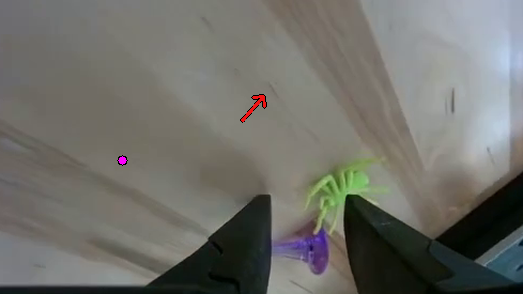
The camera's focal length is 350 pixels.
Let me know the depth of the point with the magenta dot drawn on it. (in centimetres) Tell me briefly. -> About 8.3 cm from the camera.
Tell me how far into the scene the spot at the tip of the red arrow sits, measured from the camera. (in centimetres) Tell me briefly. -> It's roughly 8.8 cm from the lens.
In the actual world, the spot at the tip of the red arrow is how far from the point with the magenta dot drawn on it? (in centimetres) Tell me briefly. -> I get 3.7 cm.
